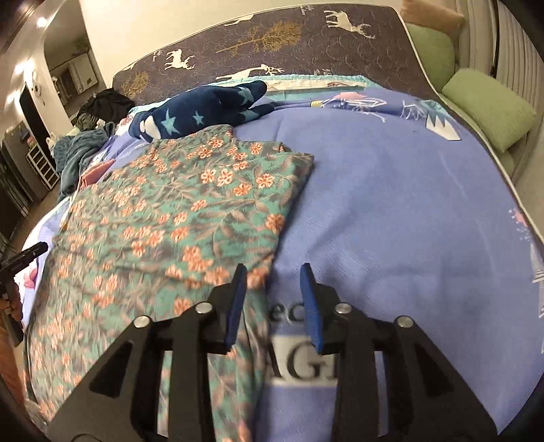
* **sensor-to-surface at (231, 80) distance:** 0.733 m.
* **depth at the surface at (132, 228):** 0.203 m.
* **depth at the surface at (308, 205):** 0.190 m.
